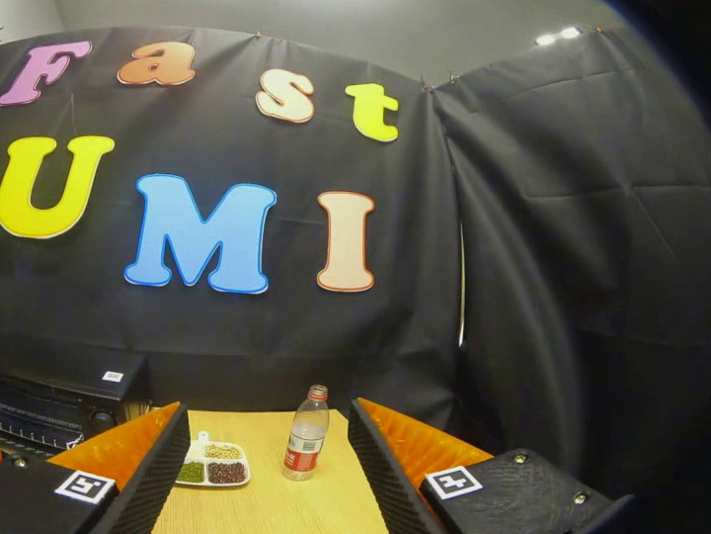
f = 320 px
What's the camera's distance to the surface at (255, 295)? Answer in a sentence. The surface at (255, 295) appears at a camera distance of 690 mm.
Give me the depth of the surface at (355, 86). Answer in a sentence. The surface at (355, 86) sits 900 mm from the camera.
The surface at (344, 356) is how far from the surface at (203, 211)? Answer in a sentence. Between the surface at (203, 211) and the surface at (344, 356), the distance is 537 mm.
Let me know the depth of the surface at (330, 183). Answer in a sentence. The distance from the camera to the surface at (330, 183) comes out to 805 mm.
